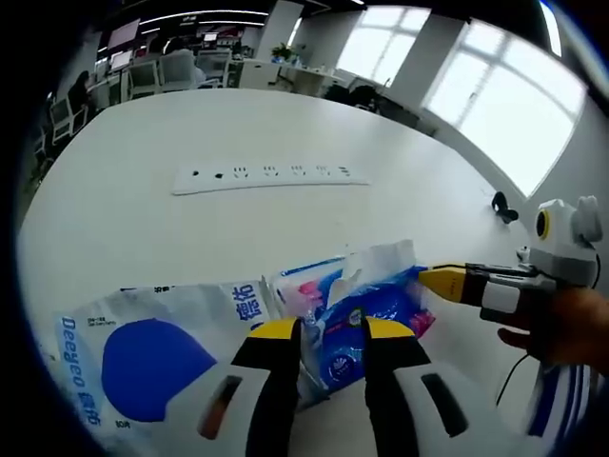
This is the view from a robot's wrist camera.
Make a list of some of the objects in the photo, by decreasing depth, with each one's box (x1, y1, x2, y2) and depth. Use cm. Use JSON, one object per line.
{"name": "office chair", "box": [324, 84, 350, 105], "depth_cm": 202.2}
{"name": "white cabinet", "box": [239, 61, 280, 89], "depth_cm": 195.1}
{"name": "office chair", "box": [349, 85, 380, 112], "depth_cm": 193.0}
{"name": "white power strip", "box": [172, 164, 369, 195], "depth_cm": 20.7}
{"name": "white blue plastic package", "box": [270, 240, 434, 407], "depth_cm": 14.8}

